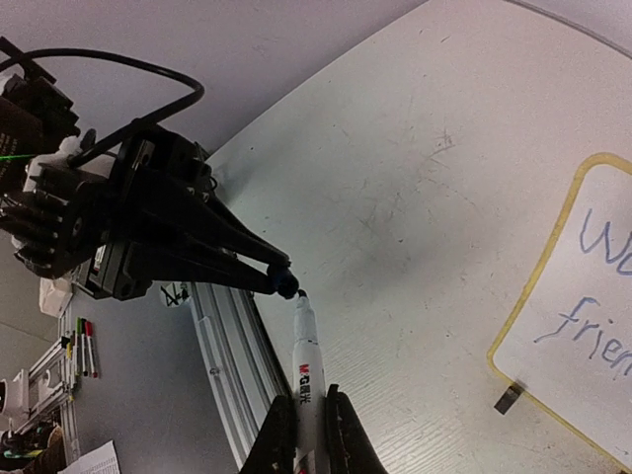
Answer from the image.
what's the real distance pixel (578, 320) to pixel (257, 145)
573 millimetres

So is pixel (466, 95) further from the camera than 700 millimetres, would you say?
no

From the viewpoint of this shot, is pixel (578, 320) under 80 millimetres away?
no

What's the depth of pixel (257, 145) in this frame?
621 millimetres

